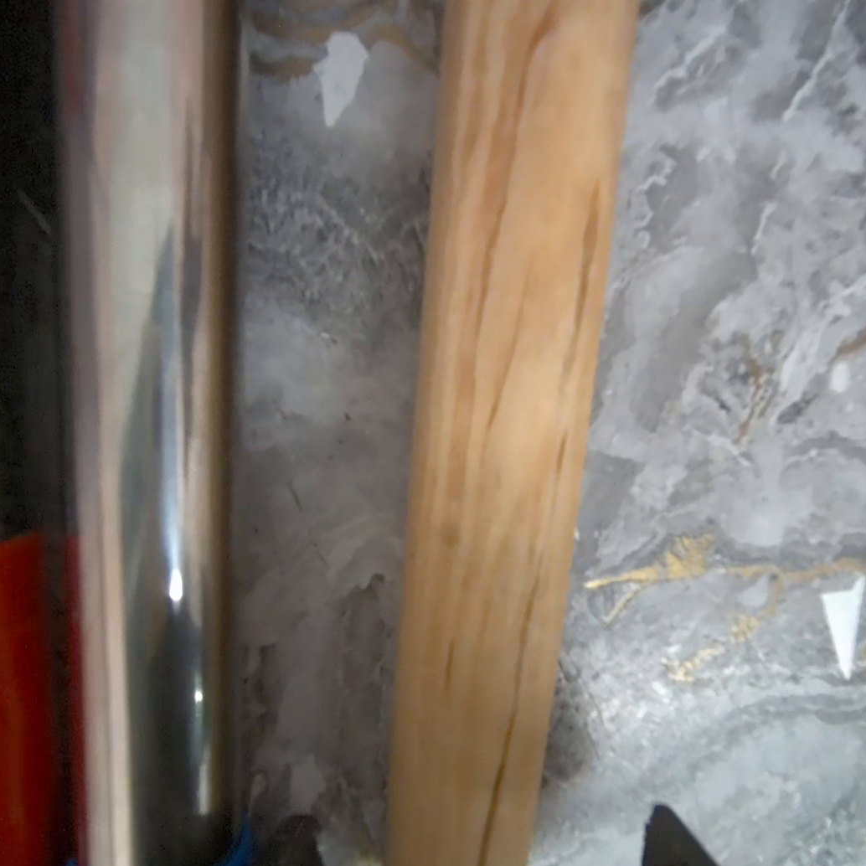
the wooden handle seen at [534, 57] distance (gripper tips) ... 10.5 cm.
